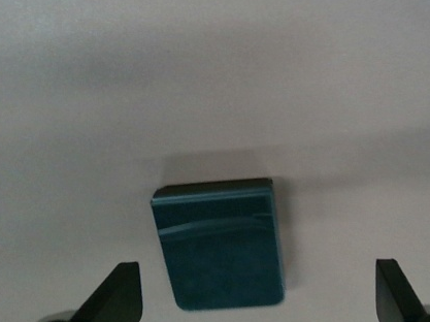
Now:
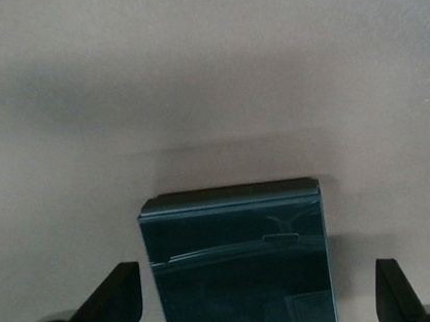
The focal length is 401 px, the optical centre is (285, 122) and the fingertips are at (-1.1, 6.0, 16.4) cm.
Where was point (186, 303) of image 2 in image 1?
[182, 260]
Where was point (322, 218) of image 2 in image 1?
[271, 206]
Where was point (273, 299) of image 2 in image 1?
[241, 259]
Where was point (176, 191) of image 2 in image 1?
[177, 184]
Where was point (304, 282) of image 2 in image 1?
[261, 248]
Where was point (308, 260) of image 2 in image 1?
[262, 234]
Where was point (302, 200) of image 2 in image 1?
[260, 194]
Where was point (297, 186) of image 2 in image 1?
[258, 184]
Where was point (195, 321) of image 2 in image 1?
[187, 272]
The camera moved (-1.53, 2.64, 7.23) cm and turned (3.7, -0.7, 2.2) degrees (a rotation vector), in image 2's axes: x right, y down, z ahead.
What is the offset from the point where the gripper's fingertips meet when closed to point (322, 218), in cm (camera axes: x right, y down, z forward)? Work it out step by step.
Match in image 1: (271, 206)
Lens distortion: small
Corrected for the turn = (271, 206) rotated by (-3.7, 0.7, -2.2) degrees = (280, 234)
Shift in x = 280 − 322 = -42 px
Pixels from centre = 280 − 285 = -5 px
Depth = (focal length × move right − pixels from centre × move ahead) ÷ shift = (401 × (-1.53) − (-5) × 7.23) ÷ (-42) = (-613.53 − (-36.15)) ÷ (-42) = -577.38 ÷ (-42) = 13.7 cm
Right of the camera = (x − centre x) × depth ÷ focal length = (322 − 285) × 13.7 ÷ 401 = 1.3 cm
Down from the camera = (y − centre y) × depth ÷ focal length = (218 − 122) × 13.7 ÷ 401 = 3.3 cm
From the fingertips = (right, down, depth) − fingertips = (1.3, 3.3, 13.7) − (-1.1, 6.0, 16.4) = (2.4, -2.7, -2.7) cm
Would the fingertips close on that exact spot? no
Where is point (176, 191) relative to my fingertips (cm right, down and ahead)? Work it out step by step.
Match in image 1: (177, 184)
Lens distortion: small
Corrected for the turn = (177, 184) rotated by (-3.7, 0.7, -2.2) degrees = (184, 215)
Shift in y = 215 − 191 = 24 px
Pixels from centre = 215 − 122 = 93 px
Depth = (focal length × move down − pixels from centre × move ahead) ÷ shift = (401 × 2.64 − 93 × 7.23) ÷ 24 = (1058.64 − 672.39) ÷ 24 = 386.25 ÷ 24 = 16.1 cm
Right of the camera = (x − centre x) × depth ÷ focal length = (176 − 285) × 16.1 ÷ 401 = -4.4 cm
Down from the camera = (y − centre y) × depth ÷ focal length = (191 − 122) × 16.1 ÷ 401 = 2.8 cm
From the fingertips = (right, down, depth) − fingertips = (-4.4, 2.8, 16.1) − (-1.1, 6.0, 16.4) = (-3.3, -3.2, -0.3) cm
Would the fingertips close on that exact spot? no
